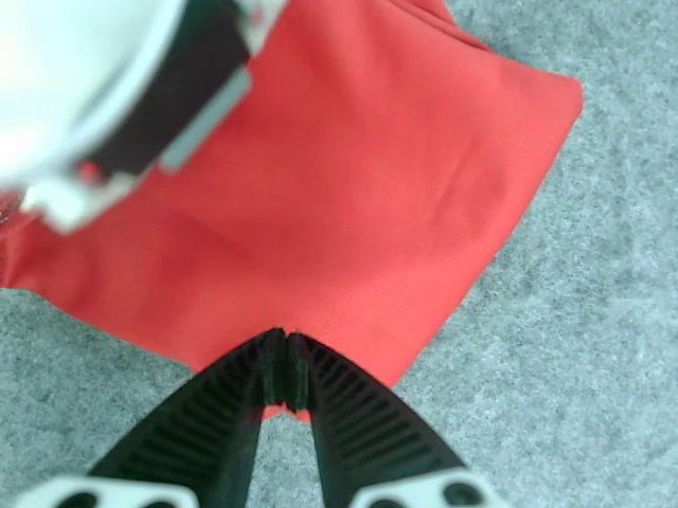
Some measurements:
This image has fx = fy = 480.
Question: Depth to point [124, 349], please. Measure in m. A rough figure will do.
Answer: 0.19 m

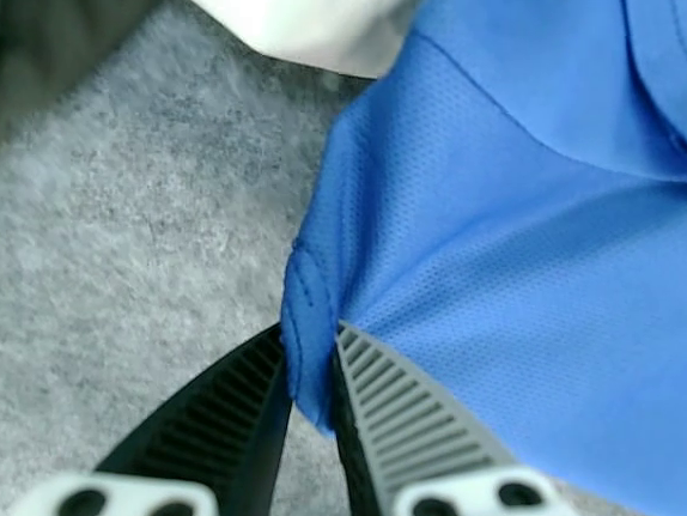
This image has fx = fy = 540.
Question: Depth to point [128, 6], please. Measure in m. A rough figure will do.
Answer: 0.13 m

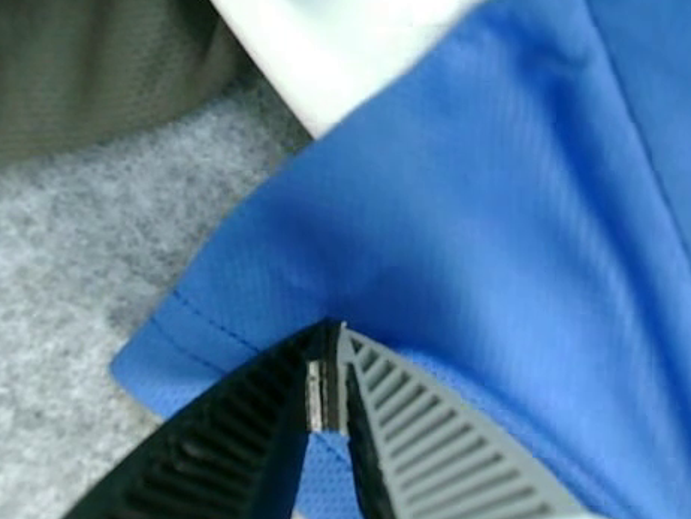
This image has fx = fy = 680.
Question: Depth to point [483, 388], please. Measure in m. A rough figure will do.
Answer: 0.13 m

